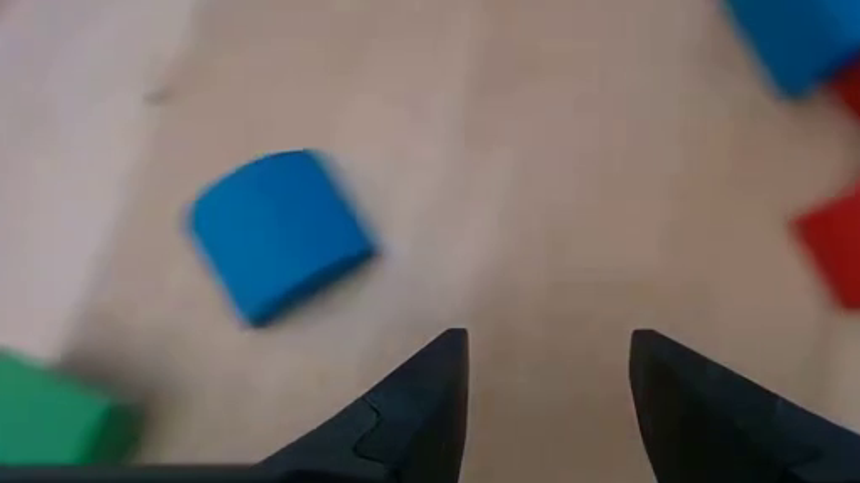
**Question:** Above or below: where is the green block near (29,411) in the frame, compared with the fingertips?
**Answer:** In the frame, the green block near (29,411) is below the fingertips.

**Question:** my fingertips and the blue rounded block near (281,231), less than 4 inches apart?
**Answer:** yes

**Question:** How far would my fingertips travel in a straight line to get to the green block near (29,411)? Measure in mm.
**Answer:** 107 millimeters from the fingertips.

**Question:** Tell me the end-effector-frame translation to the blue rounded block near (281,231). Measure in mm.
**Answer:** Shift 57 millimeters to the left, 22 millimeters up and 17 millimeters forward.

